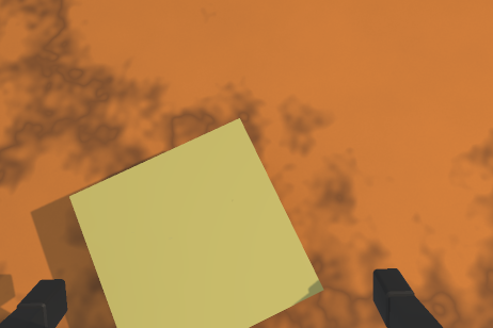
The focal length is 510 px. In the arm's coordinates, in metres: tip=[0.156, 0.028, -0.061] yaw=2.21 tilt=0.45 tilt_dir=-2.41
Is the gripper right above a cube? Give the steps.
Cube: at (192, 248)
Spot straight below the gripper: (226, 289)
Gap right in the picture ~ -0.010 m
Gap up in the picture ~ 0.013 m
Picture right, in the arm's axes = (cos(yaw), sin(yaw)) = (cos(2.21), sin(2.21)) = (-0.597, 0.803)
Picture up, in the arm's axes = (-sin(yaw), cos(yaw)) = (-0.803, -0.597)
Move = gap right * picture right + gap up * picture up = -0.010 * (-0.597, 0.803) + 0.013 * (-0.803, -0.597) = (-0.004, -0.016) m
Goal = tip + move = (0.156, 0.028) + (-0.004, -0.016) = (0.152, 0.012) m
Distance to move = sqrt((-0.004)**2 + (-0.016)**2) = 0.016 m
Lined up (within 0.02 m)? 0.016 < 0.02, so yes
